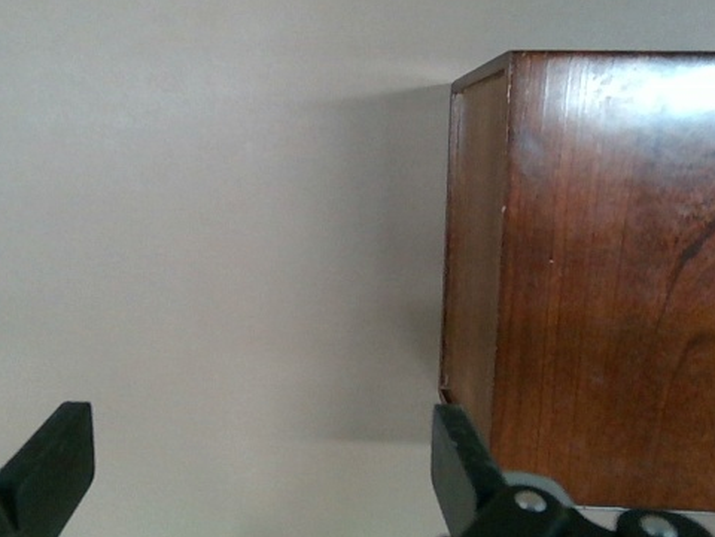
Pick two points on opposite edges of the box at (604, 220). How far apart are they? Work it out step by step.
True span ≈ 33.8 cm
Edge pixels: (604, 52), (604, 503)
Apparent span = 503 - 52 = 451 px
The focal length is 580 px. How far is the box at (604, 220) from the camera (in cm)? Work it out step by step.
Depth = focal length × true span / apparent span = 580 × 33.8 / 451 = 43.5 cm
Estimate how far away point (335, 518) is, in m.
0.684
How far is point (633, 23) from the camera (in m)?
0.599
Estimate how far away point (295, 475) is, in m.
0.681
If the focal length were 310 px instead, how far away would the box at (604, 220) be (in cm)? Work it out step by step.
Depth = focal length × true span / apparent span = 310 × 33.8 / 451 = 23.2 cm
